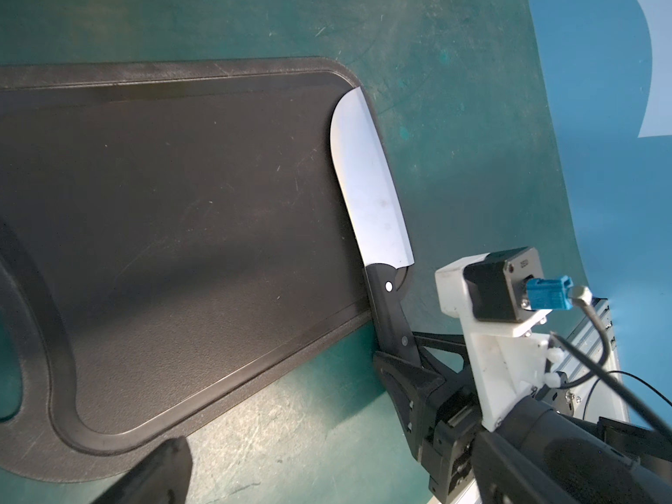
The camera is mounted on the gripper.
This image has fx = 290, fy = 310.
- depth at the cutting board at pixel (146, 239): 17 cm.
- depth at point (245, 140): 21 cm.
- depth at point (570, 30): 43 cm.
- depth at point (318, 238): 23 cm.
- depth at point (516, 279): 15 cm.
